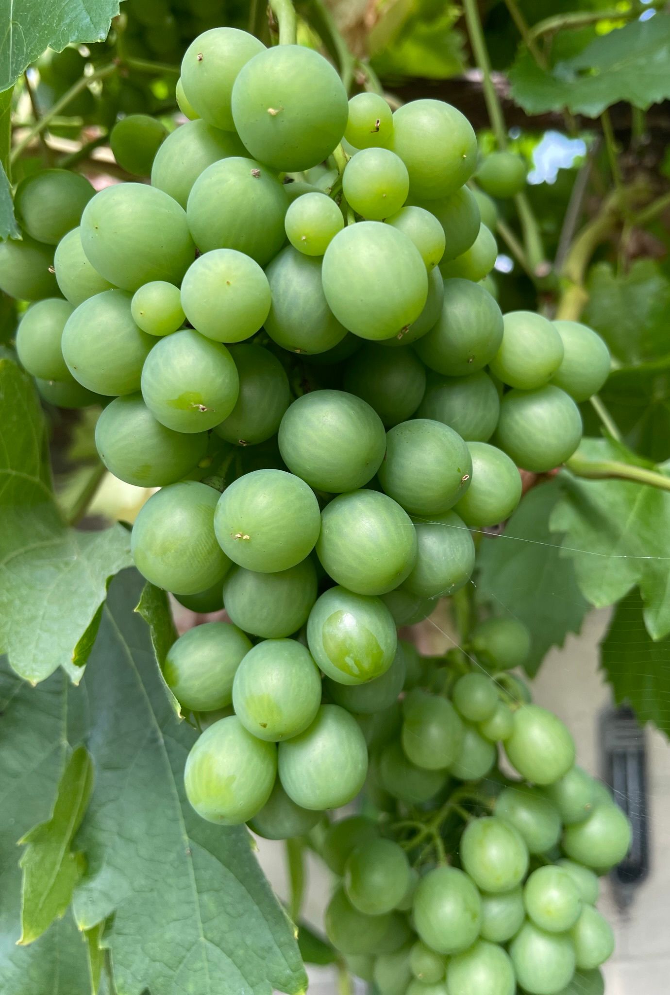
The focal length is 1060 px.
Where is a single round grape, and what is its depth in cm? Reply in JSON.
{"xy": [289, 108], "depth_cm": 16.8}
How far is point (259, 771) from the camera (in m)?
0.180
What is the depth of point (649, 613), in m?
0.221
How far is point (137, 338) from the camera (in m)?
0.178
